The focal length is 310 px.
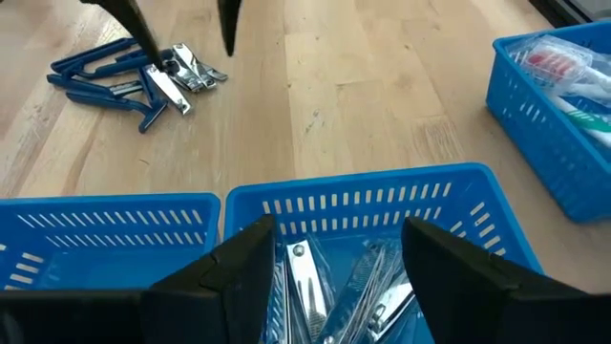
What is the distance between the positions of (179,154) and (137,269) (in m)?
0.103

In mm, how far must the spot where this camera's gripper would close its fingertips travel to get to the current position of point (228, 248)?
44

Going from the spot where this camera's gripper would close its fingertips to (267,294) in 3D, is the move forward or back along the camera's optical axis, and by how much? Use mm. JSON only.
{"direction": "back", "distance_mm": 17}

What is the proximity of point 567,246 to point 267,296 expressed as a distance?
0.728ft

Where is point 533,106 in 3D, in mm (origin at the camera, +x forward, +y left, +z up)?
(219, -162, 48)

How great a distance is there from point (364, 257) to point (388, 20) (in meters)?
0.298

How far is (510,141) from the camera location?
10.21 inches

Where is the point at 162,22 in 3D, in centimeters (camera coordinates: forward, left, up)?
(39.8, 18.8, 19.7)

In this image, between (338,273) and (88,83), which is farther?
(88,83)

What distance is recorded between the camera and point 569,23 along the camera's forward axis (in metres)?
0.327

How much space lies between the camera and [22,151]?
0.285 m

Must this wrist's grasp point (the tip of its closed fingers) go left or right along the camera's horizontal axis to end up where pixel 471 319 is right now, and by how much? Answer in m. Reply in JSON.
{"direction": "right", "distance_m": 0.025}

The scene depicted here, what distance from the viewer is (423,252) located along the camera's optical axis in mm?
87

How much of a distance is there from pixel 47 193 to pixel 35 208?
3.35 inches

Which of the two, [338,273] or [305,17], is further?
[305,17]

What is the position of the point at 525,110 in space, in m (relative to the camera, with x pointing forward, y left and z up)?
(0.228, -0.163, 0.047)

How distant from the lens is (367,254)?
20.6 cm

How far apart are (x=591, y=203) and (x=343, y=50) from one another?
257 millimetres

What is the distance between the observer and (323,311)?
0.182 metres

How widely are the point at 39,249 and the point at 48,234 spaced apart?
0.054 ft

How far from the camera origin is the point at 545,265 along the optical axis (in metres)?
0.202

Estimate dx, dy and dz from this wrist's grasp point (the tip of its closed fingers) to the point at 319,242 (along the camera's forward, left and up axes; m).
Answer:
(0.105, 0.002, -0.029)

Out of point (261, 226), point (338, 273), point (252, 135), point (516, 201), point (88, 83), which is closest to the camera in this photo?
point (261, 226)

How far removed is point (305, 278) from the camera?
0.191 meters

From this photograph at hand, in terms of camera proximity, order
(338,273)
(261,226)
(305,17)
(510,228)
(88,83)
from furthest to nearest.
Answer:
(305,17), (88,83), (338,273), (510,228), (261,226)

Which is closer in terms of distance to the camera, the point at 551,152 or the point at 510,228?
the point at 510,228

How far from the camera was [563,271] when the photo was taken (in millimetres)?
198
